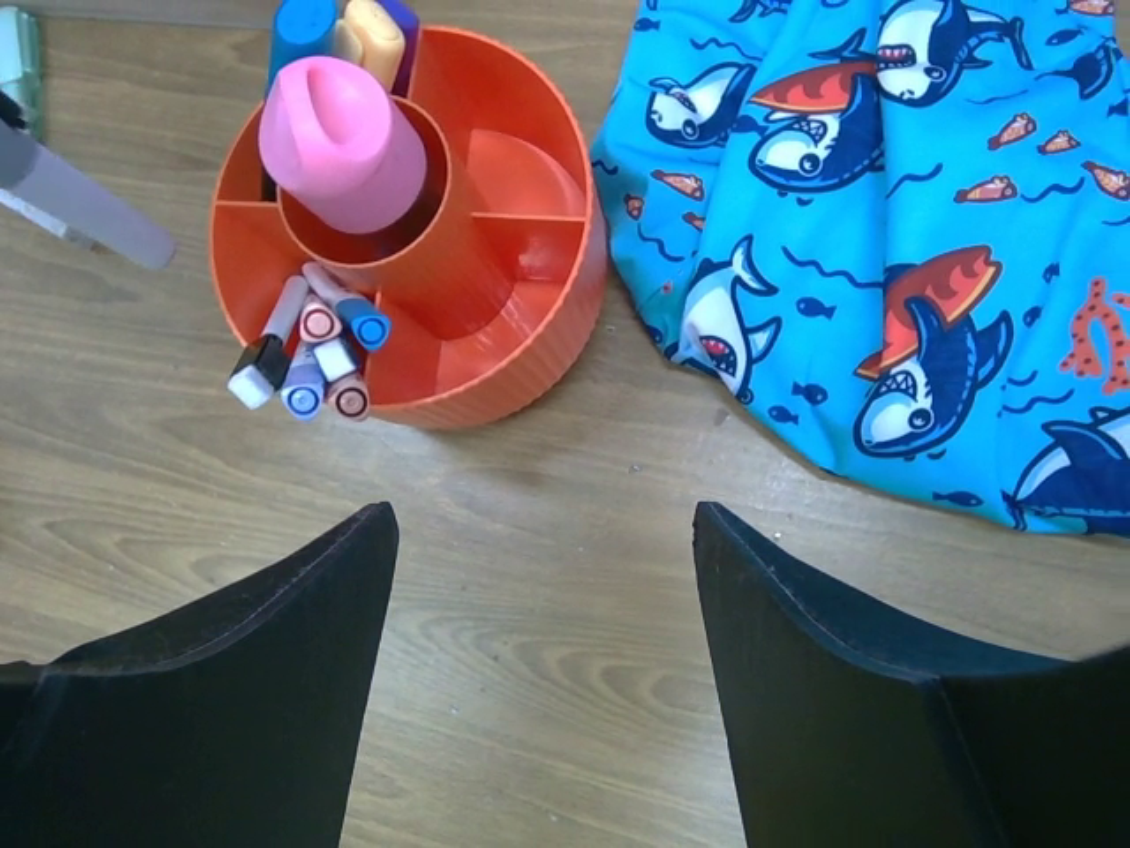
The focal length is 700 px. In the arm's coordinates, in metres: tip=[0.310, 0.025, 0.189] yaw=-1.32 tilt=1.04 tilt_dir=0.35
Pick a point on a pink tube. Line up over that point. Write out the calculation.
Pink tube: pixel (339, 145)
Spot straight below the gripper: (617, 531)
Error right in the picture ≈ -0.060 m
Error up in the picture ≈ 0.104 m
Picture right, in the arm's axes = (cos(yaw), sin(yaw)) = (cos(-1.32), sin(-1.32)) = (0.248, -0.969)
Picture up, in the arm's axes = (-sin(yaw), cos(yaw)) = (0.969, 0.248)
Move = error right × picture right + error up × picture up = -0.060 × (0.248, -0.969) + 0.104 × (0.969, 0.248) = (0.086, 0.084) m
Target = tip + move = (0.310, 0.025) + (0.086, 0.084) = (0.396, 0.109) m
Distance to move = √(0.086² + 0.084²) = 0.120 m
Lined up to begin with (within 0.02 m)? 0.120 ≥ 0.02, so no
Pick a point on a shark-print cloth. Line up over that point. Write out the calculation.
Shark-print cloth: pixel (866, 198)
Spot straight below the gripper: (617, 531)
Error right in the picture ≈ 0.111 m
Error up in the picture ≈ 0.137 m
Picture right, in the arm's axes = (cos(yaw), sin(yaw)) = (cos(-1.32), sin(-1.32)) = (0.248, -0.969)
Picture up, in the arm's axes = (-sin(yaw), cos(yaw)) = (0.969, 0.248)
Move = error right × picture right + error up × picture up = 0.111 × (0.248, -0.969) + 0.137 × (0.969, 0.248) = (0.160, -0.074) m
Target = tip + move = (0.310, 0.025) + (0.160, -0.074) = (0.470, -0.049) m
Distance to move = √(0.160² + (-0.074)²) = 0.176 m
Lined up to begin with (within 0.02 m)? 0.176 ≥ 0.02, so no
